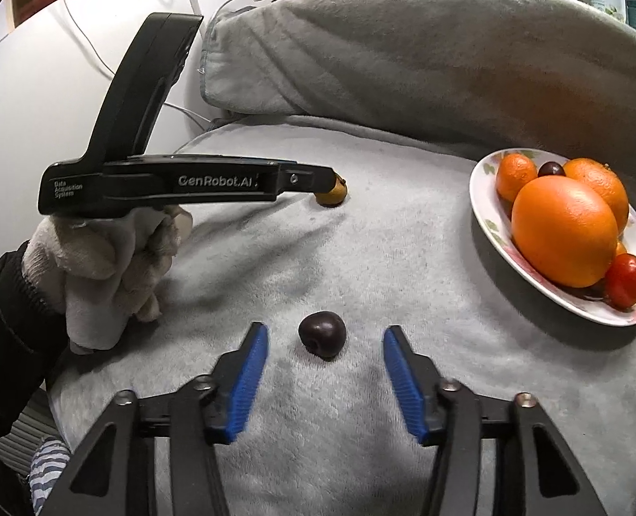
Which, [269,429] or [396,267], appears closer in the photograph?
[269,429]

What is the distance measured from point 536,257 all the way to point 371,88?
0.23 meters

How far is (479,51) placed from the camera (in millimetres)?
147

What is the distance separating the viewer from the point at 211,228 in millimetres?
236

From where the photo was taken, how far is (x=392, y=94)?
237 mm

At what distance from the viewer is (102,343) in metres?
0.14

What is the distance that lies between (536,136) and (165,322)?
34.2 cm

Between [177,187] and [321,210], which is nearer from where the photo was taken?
[177,187]

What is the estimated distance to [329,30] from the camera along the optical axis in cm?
21.8

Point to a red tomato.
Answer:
(626, 279)

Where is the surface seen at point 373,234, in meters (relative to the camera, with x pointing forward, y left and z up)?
(0.191, -0.039, 0.017)

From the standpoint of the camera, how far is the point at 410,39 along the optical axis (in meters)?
0.18

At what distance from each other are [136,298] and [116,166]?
0.294ft

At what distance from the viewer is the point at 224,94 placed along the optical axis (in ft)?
1.17

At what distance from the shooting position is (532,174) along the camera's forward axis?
0.14 metres

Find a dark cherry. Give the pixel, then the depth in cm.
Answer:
(322,334), 13.2 cm

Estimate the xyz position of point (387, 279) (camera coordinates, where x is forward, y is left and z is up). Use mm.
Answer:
(164, -42, -13)

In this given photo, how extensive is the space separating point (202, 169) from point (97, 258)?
0.07 metres

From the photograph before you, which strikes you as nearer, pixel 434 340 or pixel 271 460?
pixel 271 460
